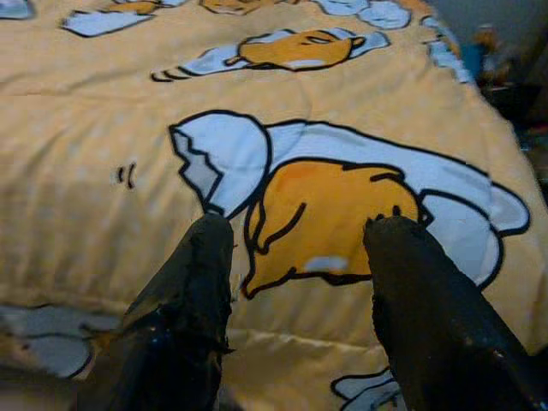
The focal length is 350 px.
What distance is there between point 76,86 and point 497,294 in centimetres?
35.0

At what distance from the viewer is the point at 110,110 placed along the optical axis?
0.27 meters

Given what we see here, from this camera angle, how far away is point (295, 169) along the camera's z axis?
0.804 feet

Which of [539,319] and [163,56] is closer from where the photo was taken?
[539,319]

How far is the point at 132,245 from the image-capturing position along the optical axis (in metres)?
0.25

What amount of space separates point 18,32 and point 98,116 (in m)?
0.20

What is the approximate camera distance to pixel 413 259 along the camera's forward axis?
75mm

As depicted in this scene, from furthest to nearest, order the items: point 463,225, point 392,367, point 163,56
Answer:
point 163,56, point 463,225, point 392,367

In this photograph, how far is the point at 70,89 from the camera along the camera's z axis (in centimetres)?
27.8

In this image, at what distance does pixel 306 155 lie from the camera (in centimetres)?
25.1

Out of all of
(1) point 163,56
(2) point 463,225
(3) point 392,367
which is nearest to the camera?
(3) point 392,367

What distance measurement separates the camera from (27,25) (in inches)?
14.64

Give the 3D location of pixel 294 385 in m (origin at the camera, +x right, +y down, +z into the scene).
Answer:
(0.017, 0.152, 0.282)

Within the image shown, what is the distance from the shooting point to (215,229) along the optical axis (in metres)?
0.09

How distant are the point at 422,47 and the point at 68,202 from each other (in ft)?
1.23

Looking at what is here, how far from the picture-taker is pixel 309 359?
0.856 ft

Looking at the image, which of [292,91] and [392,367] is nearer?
[392,367]

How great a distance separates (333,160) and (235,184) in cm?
7.2

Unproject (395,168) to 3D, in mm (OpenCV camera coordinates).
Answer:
(86, -24, 242)

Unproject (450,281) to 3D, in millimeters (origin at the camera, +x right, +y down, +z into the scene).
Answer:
(35, 16, 66)

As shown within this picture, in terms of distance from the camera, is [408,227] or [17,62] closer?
[408,227]

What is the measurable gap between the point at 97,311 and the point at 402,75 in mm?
340

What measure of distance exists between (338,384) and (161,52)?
1.096 ft
